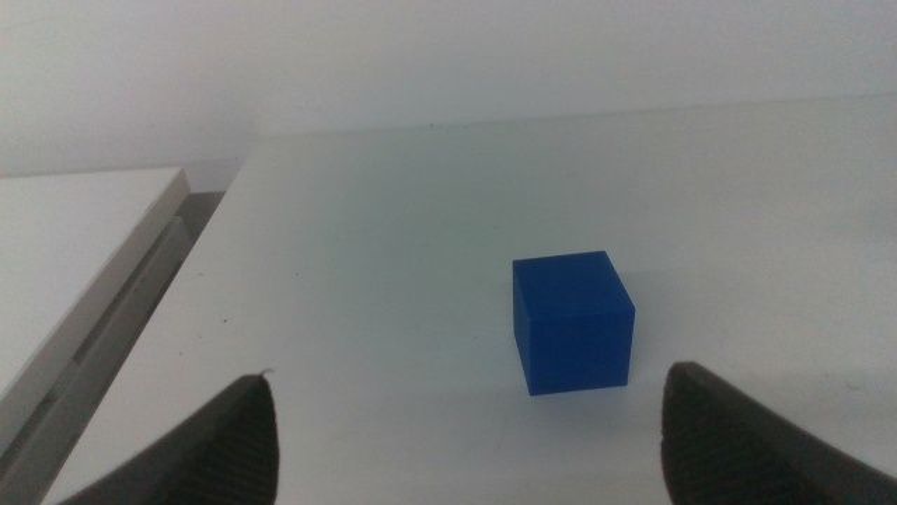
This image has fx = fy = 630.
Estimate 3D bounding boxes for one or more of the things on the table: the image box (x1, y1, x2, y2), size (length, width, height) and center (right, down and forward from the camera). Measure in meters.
blue cube: [513, 251, 635, 396]; [0.051, 0.044, 0.054]; [0.059, 0.038, 0.320] m

